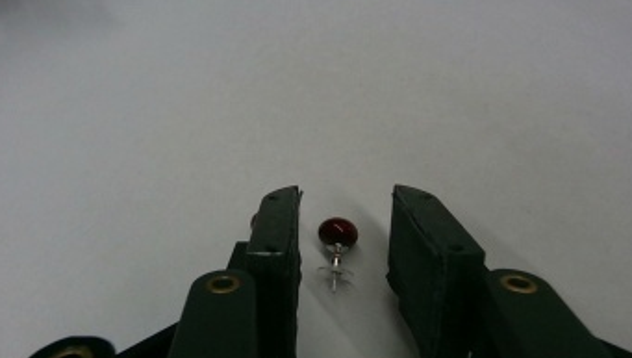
[request] Find the distance between point (271, 121) and point (530, 153).
[A] 0.051 m [B] 0.089 m
[reply] B
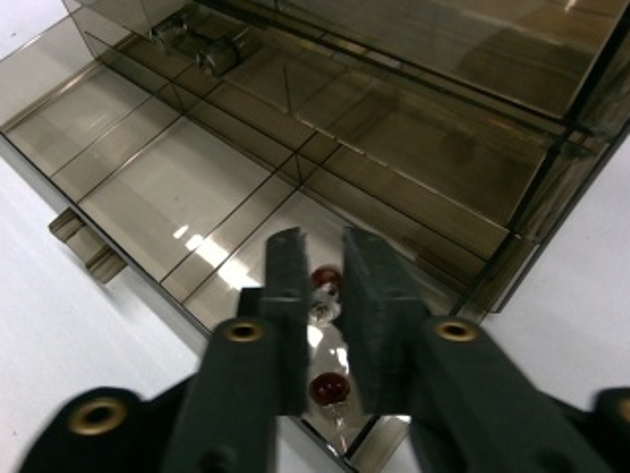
[request] Find the distance between point (621, 373) and point (71, 211).
[A] 0.269 m [B] 0.179 m
[reply] B
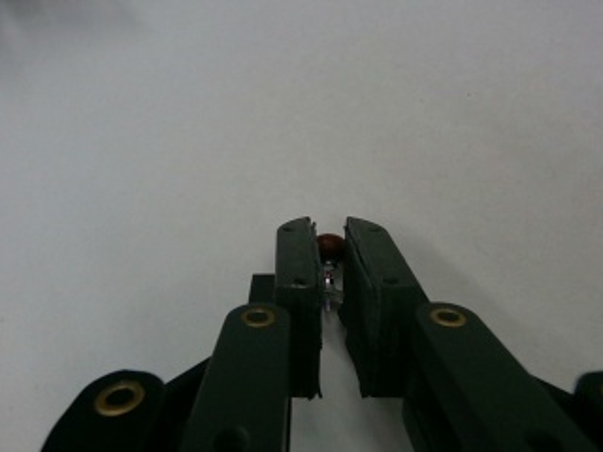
[request] Find the distance between point (242, 172) and the small reddish-brown bead at (328, 247).
[A] 0.022 m [B] 0.087 m [C] 0.035 m [D] 0.055 m
[reply] D
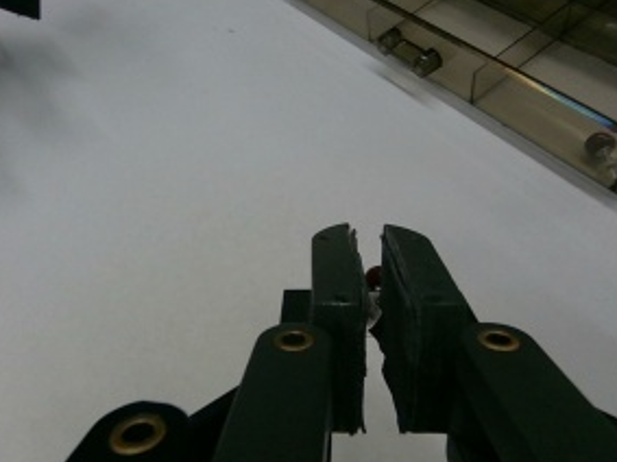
[request] Find the distance between point (121, 127) and point (131, 105). (in metres)
[reply] 0.017 m.
